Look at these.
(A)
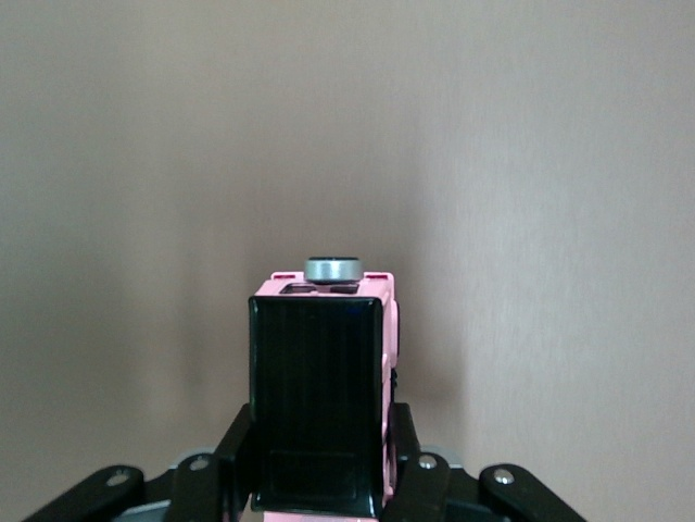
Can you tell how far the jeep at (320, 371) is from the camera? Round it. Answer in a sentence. The range from the camera to the jeep at (320, 371) is 0.13 meters.
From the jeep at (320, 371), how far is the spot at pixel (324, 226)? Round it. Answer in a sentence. The jeep at (320, 371) and the spot at pixel (324, 226) are 0.06 meters apart.
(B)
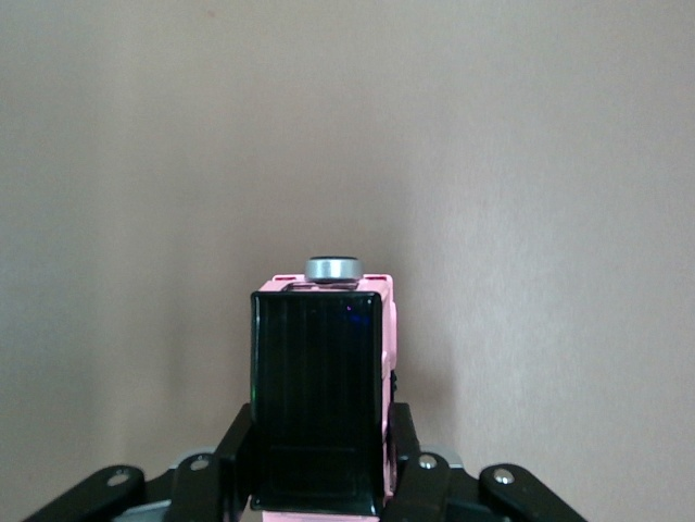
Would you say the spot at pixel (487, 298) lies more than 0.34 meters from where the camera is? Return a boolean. false
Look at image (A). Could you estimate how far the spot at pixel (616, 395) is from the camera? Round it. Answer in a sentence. The distance between the lens and the spot at pixel (616, 395) is 0.16 meters.
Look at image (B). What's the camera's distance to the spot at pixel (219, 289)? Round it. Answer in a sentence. In camera coordinates, the spot at pixel (219, 289) has a depth of 0.19 meters.
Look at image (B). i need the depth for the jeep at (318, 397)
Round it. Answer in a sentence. The range from the camera to the jeep at (318, 397) is 0.13 meters.
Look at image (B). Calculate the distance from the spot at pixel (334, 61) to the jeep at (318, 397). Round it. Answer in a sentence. distance from the spot at pixel (334, 61) to the jeep at (318, 397) is roughly 0.14 meters
